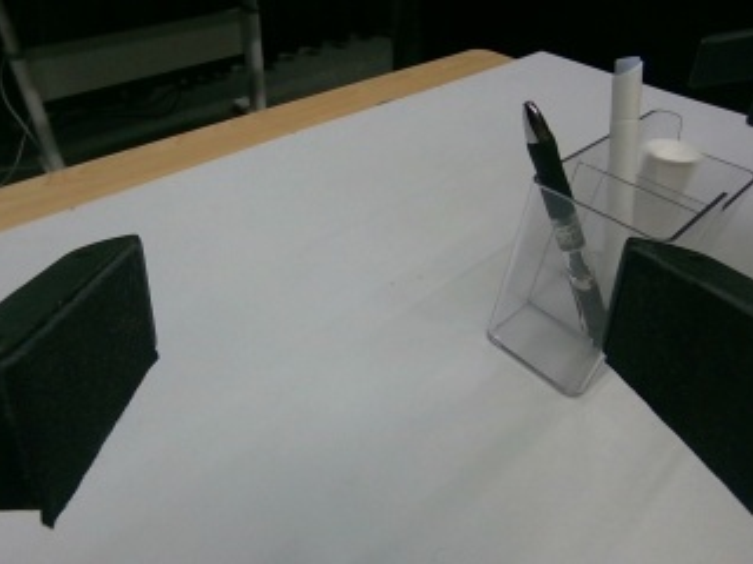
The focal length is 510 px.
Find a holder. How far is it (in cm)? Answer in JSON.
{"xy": [671, 205], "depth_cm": 23.5}
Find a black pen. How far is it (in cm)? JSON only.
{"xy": [551, 175], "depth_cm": 22.1}
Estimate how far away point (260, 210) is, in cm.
38.6
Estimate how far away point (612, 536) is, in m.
0.213
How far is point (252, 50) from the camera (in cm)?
181.0
